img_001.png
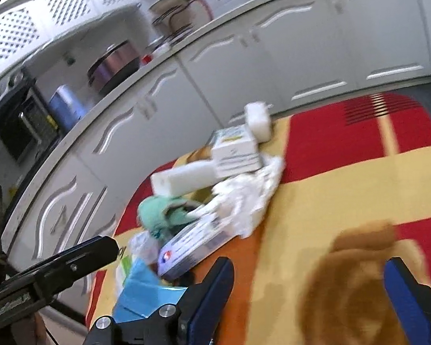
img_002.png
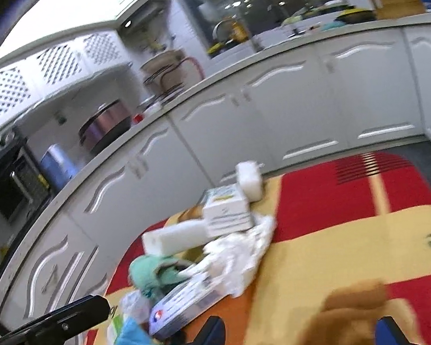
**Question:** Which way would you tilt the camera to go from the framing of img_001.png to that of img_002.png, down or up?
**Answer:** up

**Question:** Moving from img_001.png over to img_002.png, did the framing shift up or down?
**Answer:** up

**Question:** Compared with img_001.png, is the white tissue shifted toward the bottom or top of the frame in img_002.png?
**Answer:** bottom

